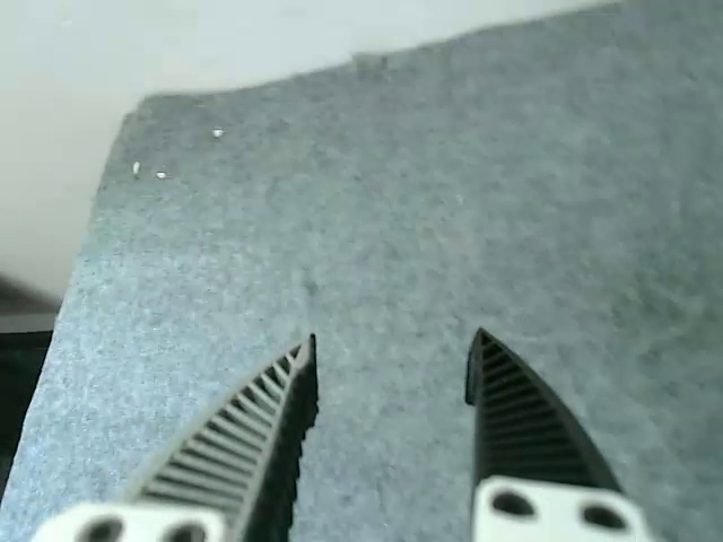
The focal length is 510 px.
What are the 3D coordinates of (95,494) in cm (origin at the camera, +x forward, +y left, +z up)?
(35.3, 18.3, -15.0)

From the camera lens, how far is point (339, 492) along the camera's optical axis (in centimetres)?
29.4

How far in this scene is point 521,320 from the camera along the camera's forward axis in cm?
28.9

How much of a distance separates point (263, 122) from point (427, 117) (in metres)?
0.161

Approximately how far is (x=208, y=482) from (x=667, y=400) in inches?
9.70

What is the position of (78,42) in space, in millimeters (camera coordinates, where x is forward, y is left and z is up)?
(502, 277, 230)

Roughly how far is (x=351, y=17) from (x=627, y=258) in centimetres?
27.2

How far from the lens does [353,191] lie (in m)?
0.362

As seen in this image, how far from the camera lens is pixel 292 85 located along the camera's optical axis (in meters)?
0.444

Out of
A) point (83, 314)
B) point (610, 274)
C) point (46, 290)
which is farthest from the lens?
point (46, 290)

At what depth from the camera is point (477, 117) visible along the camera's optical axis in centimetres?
34.5

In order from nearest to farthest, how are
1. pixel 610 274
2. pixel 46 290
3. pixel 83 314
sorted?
pixel 610 274 → pixel 83 314 → pixel 46 290

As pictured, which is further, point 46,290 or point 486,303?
point 46,290

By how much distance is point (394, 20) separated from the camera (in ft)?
1.274

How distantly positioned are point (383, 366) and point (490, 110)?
0.186 meters

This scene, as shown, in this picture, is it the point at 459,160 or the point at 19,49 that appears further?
the point at 19,49

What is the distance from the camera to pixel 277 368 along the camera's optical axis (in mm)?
115

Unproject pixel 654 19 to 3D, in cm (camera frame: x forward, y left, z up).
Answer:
(33.2, -19.2, 16.8)

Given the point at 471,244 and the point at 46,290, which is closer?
the point at 471,244

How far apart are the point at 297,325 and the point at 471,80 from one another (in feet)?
0.685

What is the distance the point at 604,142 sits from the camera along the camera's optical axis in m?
0.309

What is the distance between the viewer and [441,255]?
0.318m

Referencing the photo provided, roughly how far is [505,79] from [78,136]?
518mm
